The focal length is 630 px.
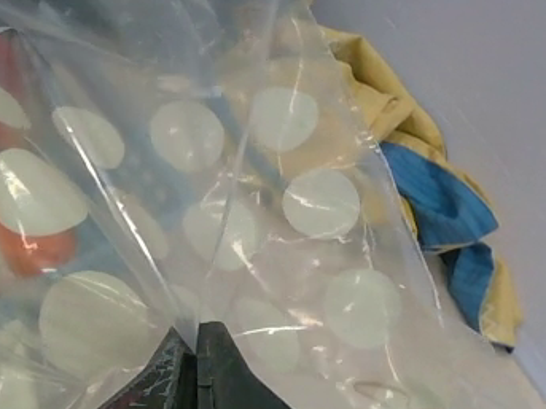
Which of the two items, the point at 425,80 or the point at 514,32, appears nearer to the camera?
the point at 514,32

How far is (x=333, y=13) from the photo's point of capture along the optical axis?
72.2 cm

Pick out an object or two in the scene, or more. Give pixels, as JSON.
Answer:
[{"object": "bag", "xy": [183, 182]}]

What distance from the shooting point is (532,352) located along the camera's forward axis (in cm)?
62.5

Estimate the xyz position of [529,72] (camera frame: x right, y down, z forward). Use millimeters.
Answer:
(230, -118, 594)

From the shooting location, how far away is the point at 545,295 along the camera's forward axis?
61.8 centimetres

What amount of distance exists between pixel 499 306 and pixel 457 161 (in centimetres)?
15.2

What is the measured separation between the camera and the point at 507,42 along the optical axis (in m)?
0.603

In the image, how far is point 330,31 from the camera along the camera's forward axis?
2.045ft

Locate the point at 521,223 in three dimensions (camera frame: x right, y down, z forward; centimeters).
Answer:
(23.7, 2.0, 62.2)

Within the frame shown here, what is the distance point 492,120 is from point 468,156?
1.67 inches

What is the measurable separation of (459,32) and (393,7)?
0.257ft

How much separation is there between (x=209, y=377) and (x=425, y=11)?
0.610m

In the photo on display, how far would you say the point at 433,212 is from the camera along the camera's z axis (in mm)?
559

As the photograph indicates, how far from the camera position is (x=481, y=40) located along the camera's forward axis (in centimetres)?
61.9

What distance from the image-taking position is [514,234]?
62.8cm
